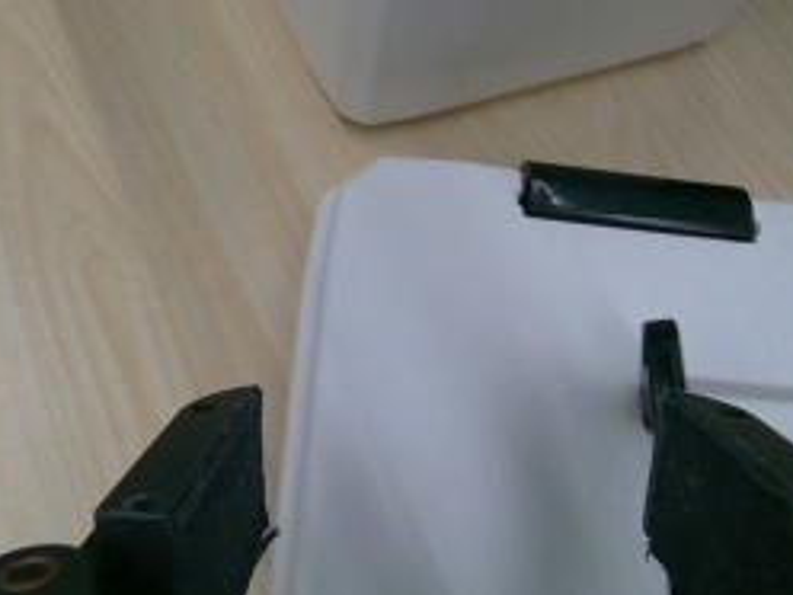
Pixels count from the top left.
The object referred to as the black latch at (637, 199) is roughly 6.7 cm long.
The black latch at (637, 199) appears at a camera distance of 19.2 cm.
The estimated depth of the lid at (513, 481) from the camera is 16.2 cm.
